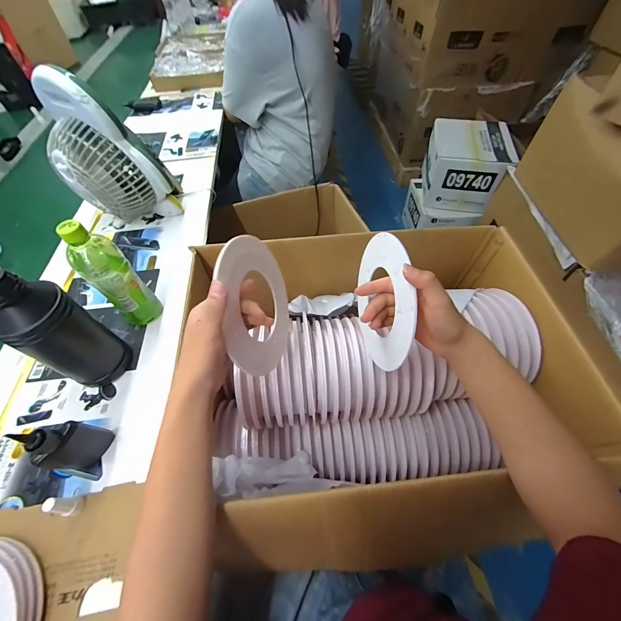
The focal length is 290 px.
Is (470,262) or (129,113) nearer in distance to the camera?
(470,262)

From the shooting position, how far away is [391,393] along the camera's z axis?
51.4 centimetres

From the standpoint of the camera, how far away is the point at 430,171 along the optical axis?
1.422 m

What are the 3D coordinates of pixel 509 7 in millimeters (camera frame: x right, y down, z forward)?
(927, -1408, 1366)

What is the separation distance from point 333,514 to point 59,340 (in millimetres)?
415

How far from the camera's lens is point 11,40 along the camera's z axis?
1.051 m

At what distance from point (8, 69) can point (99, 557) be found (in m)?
1.659

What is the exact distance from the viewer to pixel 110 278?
1.454 ft

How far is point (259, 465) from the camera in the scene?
504 millimetres

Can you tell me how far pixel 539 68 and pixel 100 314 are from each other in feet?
7.504

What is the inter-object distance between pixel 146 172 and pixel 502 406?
733mm

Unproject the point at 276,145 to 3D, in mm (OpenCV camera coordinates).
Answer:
(-125, -600, 1072)

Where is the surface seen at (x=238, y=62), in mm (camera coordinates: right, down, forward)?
(-221, -756, 895)

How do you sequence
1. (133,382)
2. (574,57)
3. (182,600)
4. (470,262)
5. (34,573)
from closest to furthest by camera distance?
(182,600) < (34,573) < (133,382) < (470,262) < (574,57)

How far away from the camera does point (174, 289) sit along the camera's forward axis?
1.955 ft

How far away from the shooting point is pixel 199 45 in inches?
54.84

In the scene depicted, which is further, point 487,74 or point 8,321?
point 487,74

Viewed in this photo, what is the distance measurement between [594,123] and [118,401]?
4.333 ft

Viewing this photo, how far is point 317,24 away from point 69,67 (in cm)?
138.0

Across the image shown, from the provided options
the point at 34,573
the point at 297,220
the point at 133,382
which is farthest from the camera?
the point at 297,220

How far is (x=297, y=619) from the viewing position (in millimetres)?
393

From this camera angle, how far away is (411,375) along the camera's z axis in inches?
20.02

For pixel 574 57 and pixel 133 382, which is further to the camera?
pixel 574 57
